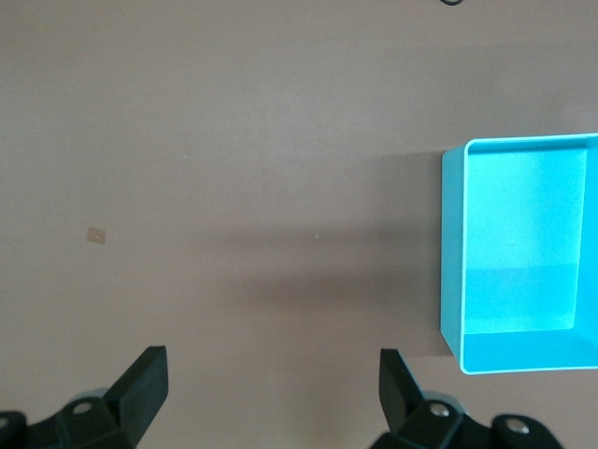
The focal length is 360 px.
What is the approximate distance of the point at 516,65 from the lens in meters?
0.531

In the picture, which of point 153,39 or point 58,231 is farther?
point 58,231

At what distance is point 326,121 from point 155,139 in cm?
26.3

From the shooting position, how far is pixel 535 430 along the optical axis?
0.094 metres

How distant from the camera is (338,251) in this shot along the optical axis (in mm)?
578

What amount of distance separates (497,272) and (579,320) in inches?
6.12

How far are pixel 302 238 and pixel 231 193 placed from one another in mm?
132

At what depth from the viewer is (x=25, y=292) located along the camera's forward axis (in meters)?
0.594

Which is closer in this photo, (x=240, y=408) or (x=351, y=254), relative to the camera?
(x=351, y=254)

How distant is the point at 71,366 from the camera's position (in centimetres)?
61.4

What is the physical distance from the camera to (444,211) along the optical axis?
0.549 m

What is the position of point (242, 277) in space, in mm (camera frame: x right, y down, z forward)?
(-95, 83, 586)

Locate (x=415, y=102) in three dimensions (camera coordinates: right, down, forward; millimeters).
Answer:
(171, -185, 540)

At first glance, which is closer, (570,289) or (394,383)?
(394,383)

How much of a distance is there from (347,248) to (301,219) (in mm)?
86

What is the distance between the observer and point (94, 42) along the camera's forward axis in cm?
53.2

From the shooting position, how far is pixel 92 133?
0.552 m

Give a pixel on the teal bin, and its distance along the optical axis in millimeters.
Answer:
(450, 253), 527 millimeters
